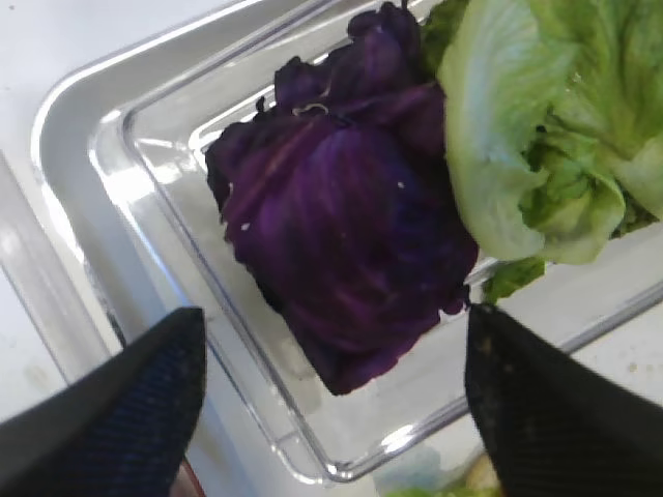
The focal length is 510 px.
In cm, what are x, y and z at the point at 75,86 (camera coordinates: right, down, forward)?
(-9.4, -5.1, 18.7)

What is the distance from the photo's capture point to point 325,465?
8.50 inches

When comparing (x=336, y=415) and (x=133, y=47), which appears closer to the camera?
(x=133, y=47)

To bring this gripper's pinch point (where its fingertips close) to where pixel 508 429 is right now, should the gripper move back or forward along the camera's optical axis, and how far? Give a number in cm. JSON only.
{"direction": "back", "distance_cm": 2.4}

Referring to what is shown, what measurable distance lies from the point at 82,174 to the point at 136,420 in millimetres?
137

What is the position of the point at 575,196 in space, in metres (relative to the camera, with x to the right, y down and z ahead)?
(0.084, -0.010, 0.177)

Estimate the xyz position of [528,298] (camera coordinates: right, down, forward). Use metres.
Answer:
(0.081, 0.031, 0.212)

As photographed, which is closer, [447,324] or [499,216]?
[499,216]

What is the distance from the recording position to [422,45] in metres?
0.162

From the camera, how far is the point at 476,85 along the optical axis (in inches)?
6.03

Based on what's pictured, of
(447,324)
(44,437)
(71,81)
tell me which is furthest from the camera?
(447,324)

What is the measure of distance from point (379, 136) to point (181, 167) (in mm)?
84

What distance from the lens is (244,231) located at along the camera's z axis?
16.4 centimetres

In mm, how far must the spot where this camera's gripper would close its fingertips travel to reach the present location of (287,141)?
66

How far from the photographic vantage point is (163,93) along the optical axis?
19.3cm

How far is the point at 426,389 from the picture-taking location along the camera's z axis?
0.214 m

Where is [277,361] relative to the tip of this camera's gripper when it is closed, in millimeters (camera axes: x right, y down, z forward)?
(-24, 28, 88)

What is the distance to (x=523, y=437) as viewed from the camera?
91mm

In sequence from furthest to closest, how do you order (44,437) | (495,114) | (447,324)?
(447,324) → (495,114) → (44,437)

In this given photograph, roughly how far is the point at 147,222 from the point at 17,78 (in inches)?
2.74

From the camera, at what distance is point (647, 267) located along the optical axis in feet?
0.699

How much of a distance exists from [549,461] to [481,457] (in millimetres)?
152

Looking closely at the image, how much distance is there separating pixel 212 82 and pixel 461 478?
0.191m

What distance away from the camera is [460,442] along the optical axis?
21.8cm

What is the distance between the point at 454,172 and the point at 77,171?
0.139 metres

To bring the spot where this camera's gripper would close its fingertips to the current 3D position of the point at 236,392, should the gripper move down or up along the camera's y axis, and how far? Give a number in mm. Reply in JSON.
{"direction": "down", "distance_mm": 41}
